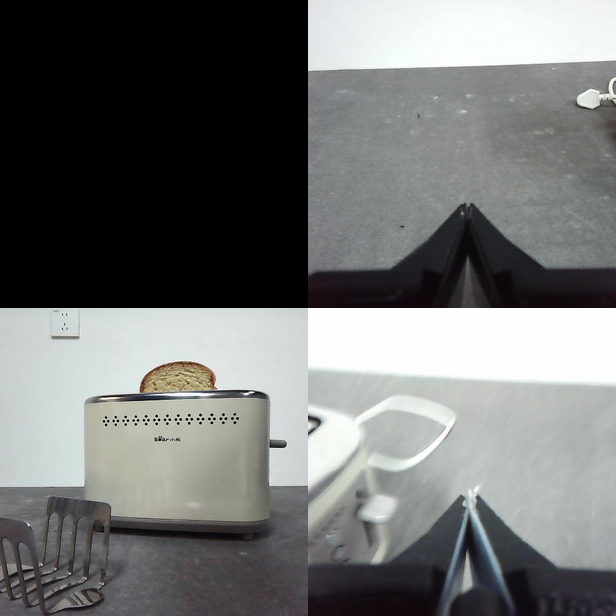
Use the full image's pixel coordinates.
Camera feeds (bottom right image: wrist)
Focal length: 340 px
[request] Sideways, where's the button at pixel 378,508 compared to the fingertips? No need to be exact.
[reply] Laterally, the button at pixel 378,508 lies away from the gripper tips by 85 millimetres left.
[request] How far does the hand have to reach forward to get level with the button at pixel 378,508? No need to be exact.
[reply] To be level with the button at pixel 378,508, the gripper must still advance 139 millimetres.
